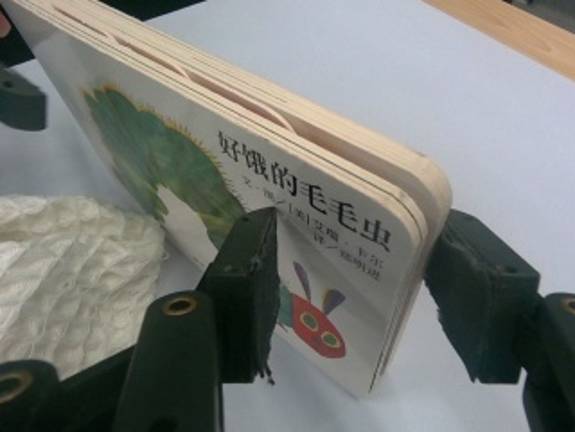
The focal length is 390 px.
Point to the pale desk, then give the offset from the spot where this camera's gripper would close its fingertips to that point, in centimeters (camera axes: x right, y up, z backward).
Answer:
[550,153], offset (15.5, 4.7, -13.0)

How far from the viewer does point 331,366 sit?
165mm

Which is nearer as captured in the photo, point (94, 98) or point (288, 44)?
point (94, 98)

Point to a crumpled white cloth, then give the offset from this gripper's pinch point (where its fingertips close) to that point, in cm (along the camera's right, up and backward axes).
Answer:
(38, 270), offset (-10.9, -1.4, -4.0)

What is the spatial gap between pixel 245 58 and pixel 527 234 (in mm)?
262

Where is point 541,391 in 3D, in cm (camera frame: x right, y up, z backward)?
(4.3, -3.0, -6.2)

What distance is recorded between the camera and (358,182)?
0.07 m

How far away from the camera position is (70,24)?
0.11m

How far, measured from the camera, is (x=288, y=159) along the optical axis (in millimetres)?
78

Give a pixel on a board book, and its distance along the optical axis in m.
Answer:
[234, 170], 0.096 m

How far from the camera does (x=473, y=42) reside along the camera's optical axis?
0.33 m

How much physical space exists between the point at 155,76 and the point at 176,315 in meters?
0.06

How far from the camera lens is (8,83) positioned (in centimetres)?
15.7

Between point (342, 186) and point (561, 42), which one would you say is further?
point (561, 42)

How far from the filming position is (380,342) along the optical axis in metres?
0.10

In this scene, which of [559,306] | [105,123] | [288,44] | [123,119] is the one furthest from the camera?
[288,44]

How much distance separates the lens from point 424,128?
0.27m

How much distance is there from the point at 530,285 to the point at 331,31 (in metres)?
0.34

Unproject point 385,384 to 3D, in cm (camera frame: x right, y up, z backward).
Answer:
(4.4, -7.5, -17.0)

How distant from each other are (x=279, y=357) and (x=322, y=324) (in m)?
0.06
